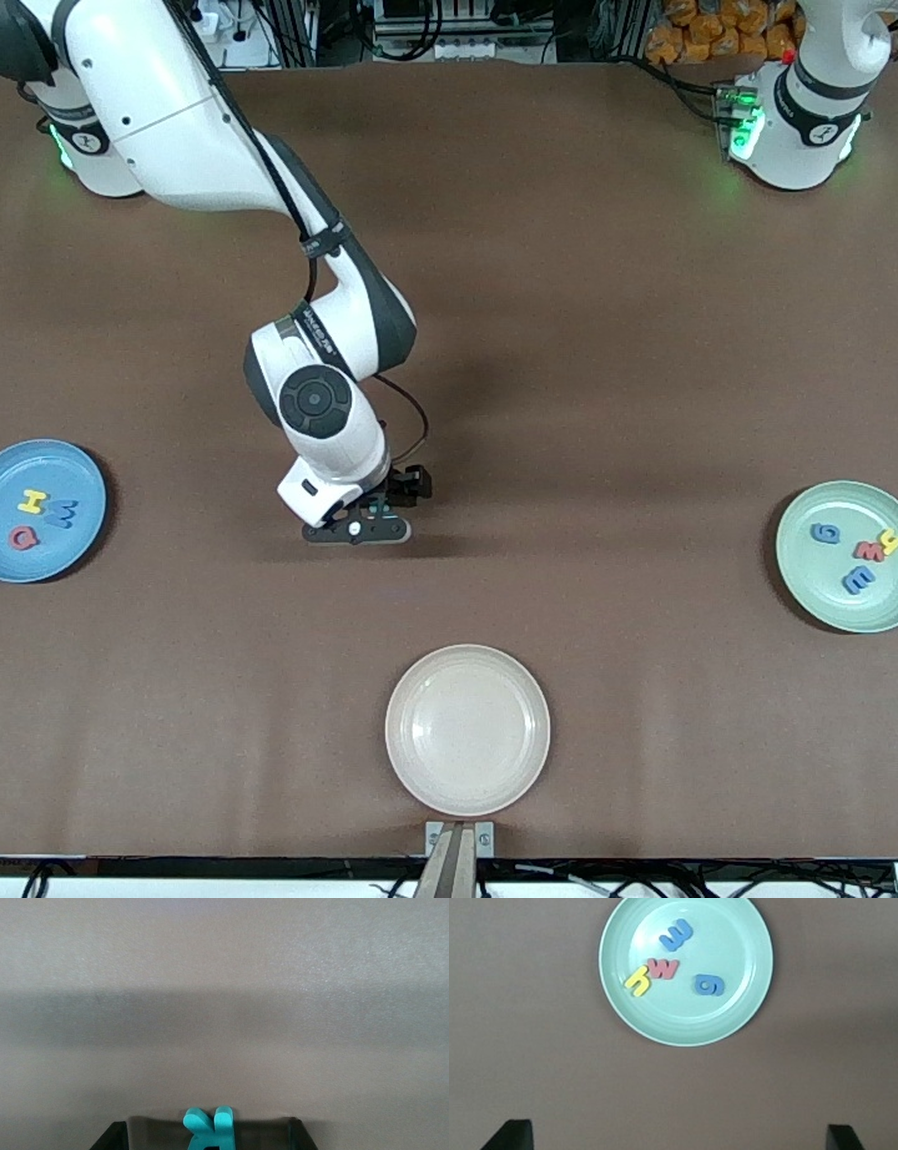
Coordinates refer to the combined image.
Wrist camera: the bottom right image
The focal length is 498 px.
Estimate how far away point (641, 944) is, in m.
0.587
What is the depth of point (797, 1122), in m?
0.604
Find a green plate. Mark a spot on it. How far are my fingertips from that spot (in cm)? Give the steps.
Where the fingertips would meet: at (681, 1148), depth: about 16.4 cm
Green plate: at (727, 923), depth: about 58.5 cm
Ahead = object depth - fingertip depth = 58.5 - 16.4 = 42.1 cm
Right of the fingertips: about 2.8 cm
Down from the fingertips: about -10.7 cm
Distance = sqrt(ahead^2 + right^2 + down^2) = sqrt(42.1^2 + 2.8^2 + (-10.7)^2) = 43.5 cm
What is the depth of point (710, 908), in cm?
58.4
